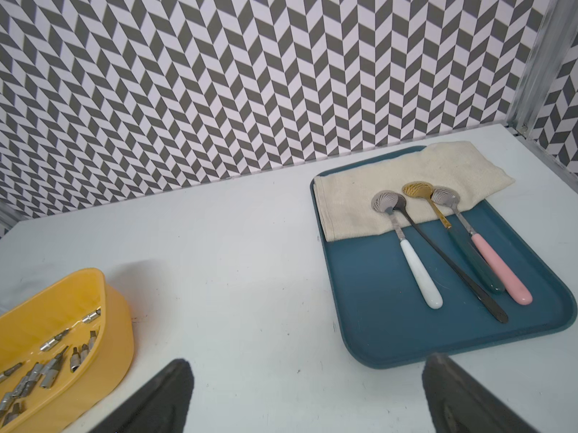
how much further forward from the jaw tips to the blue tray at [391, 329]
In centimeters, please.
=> 12.0
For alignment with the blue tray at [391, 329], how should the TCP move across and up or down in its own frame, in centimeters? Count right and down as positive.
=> +10.7, +12.0
